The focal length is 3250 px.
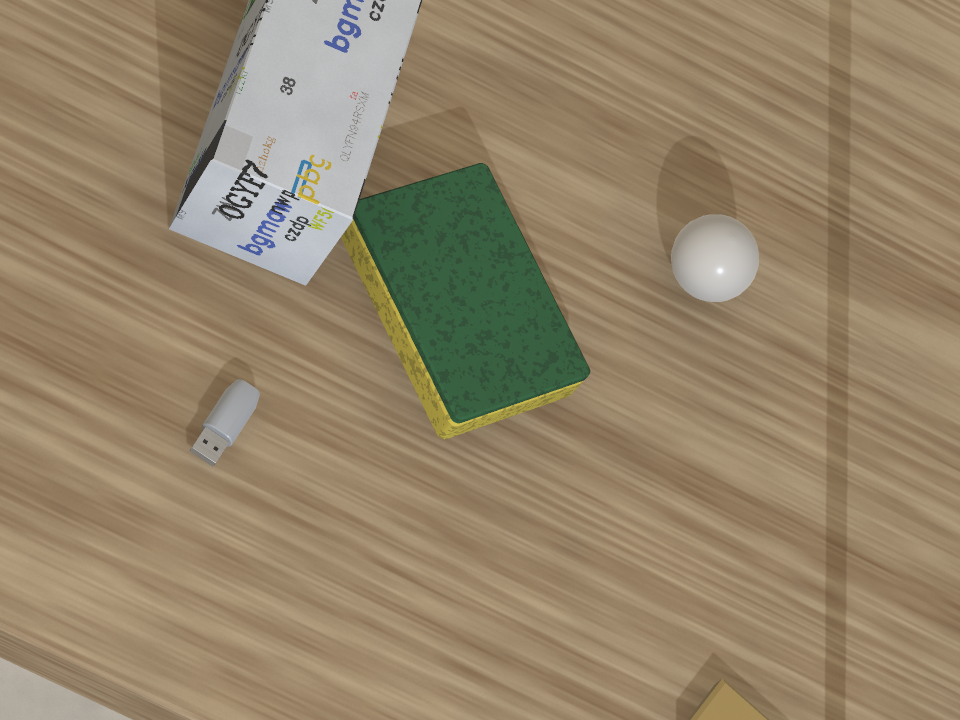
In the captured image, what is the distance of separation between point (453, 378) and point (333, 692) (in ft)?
0.485

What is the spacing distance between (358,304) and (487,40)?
0.521ft

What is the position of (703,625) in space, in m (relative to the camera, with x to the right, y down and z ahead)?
(0.097, 0.116, 1.414)

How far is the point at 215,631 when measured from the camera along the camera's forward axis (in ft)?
4.365

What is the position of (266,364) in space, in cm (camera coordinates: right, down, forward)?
(-9.1, 0.2, 139.0)

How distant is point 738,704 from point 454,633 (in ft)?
0.417

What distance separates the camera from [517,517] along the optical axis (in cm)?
140.3

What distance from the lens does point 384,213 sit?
141.3 cm

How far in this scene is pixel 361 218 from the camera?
140.8 centimetres

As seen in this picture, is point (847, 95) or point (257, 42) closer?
point (257, 42)

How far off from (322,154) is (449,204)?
0.084 meters

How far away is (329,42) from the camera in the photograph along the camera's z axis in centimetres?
138.9

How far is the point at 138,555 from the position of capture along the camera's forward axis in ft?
4.371

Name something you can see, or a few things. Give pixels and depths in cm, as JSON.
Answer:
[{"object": "sponge", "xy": [463, 300], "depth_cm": 140.9}]

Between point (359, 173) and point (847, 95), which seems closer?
point (359, 173)

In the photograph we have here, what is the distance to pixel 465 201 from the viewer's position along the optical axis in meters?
1.430

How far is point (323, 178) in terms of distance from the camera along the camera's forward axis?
1360mm

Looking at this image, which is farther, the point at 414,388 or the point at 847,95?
the point at 847,95
